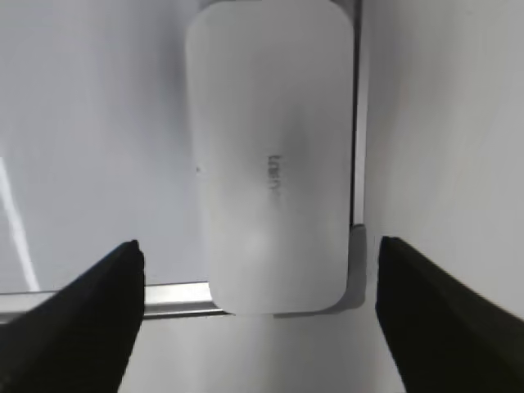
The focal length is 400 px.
Does the TCP fall short of the eraser @ (270,156) after 2.3 centimeters along its heading? Return a boolean.
Answer: True
How much should the claw move across and up or down to aim at the eraser @ (270,156)?
Answer: Right 0.5 centimeters; up 1.5 centimeters
